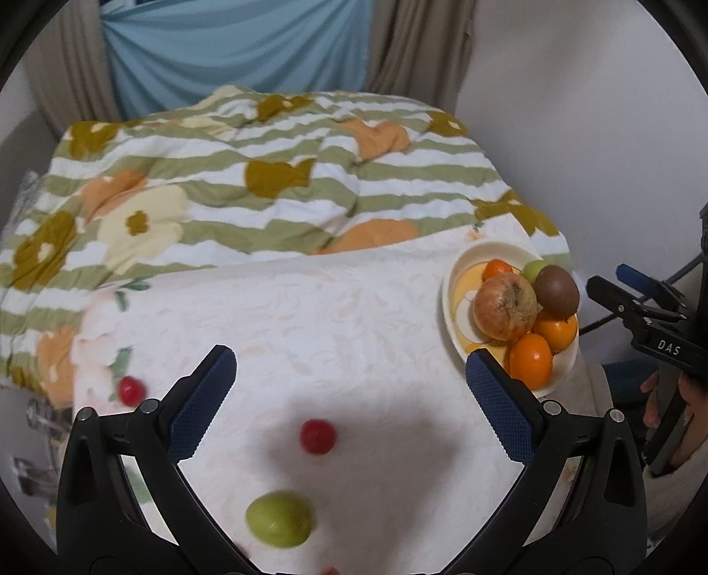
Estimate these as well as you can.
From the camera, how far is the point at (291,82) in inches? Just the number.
44.0
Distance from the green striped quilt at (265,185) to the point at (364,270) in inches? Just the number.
16.3
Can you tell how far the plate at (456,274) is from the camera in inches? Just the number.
11.7
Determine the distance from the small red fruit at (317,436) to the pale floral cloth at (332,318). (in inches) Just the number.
4.8
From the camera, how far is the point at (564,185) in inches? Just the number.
25.7
